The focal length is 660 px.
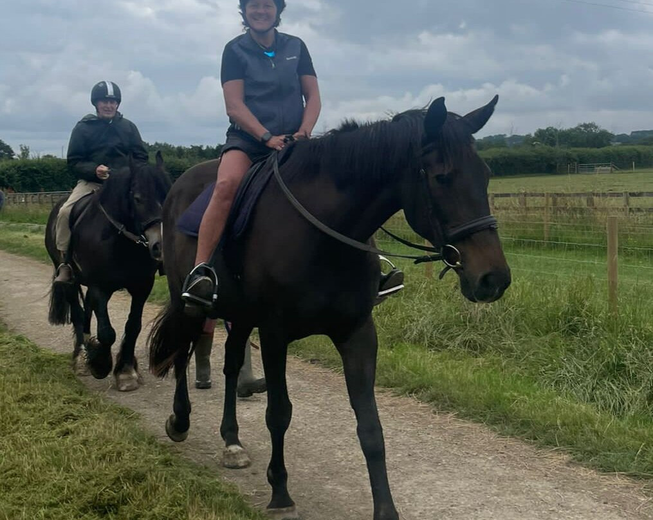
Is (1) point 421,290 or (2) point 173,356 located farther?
(1) point 421,290

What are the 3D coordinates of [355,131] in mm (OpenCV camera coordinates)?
(155, -689, 3553)

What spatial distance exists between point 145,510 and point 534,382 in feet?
13.2

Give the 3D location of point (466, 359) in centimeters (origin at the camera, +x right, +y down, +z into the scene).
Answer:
(150, 107, 713)

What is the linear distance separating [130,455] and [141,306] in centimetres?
274

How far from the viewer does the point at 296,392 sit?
6.31 meters

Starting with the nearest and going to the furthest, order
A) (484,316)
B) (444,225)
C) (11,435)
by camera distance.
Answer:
(444,225) → (11,435) → (484,316)

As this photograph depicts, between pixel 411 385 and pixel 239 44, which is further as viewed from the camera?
pixel 411 385

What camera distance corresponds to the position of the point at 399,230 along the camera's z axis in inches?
558

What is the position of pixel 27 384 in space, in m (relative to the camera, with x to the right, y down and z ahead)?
(-2.65, 1.10, 5.86)

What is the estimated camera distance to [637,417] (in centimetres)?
535

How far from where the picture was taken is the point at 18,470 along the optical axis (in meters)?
4.06

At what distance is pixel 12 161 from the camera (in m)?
51.5

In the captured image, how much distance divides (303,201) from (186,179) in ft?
6.35

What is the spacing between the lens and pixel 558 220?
16.8 metres

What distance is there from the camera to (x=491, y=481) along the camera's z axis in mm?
4324

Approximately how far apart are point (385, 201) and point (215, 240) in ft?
3.84

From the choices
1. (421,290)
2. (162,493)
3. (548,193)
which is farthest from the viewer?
(548,193)

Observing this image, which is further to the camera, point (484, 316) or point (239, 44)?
point (484, 316)

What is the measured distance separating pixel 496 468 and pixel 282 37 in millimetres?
3283

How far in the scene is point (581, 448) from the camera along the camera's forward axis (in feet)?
15.5

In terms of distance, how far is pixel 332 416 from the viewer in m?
5.65

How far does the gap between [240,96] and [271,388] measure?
184 centimetres
